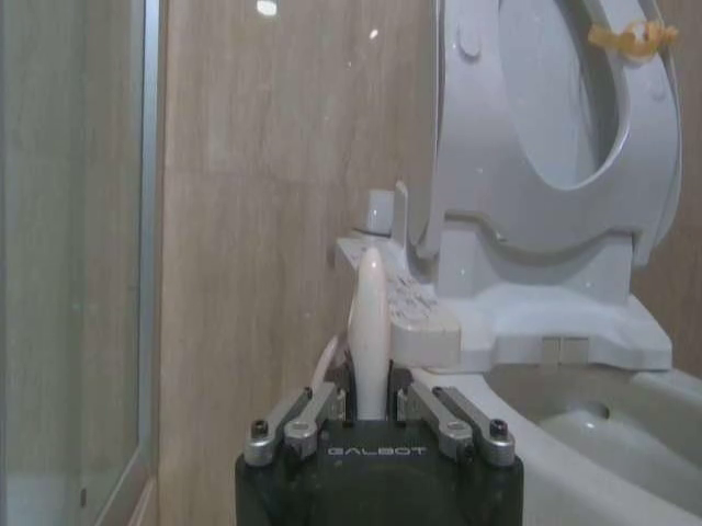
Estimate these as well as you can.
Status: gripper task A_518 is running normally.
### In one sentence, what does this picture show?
It shows a robot gripper working beside an open toilet in a bathroom.

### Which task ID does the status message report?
The task ID is A_518.

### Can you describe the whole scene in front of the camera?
A white toilet with its lid and seat raised stands on the right, with a control panel on its side and a piece of orange material stuck to the seat. Behind it is a beige, wood-look wall, and a glass panel with a metal frame is on the left. A dark gripper marked GALBOT reaches in from the bottom.

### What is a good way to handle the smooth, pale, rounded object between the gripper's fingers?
Hold it firmly but gently.

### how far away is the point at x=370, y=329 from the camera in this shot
178 millimeters

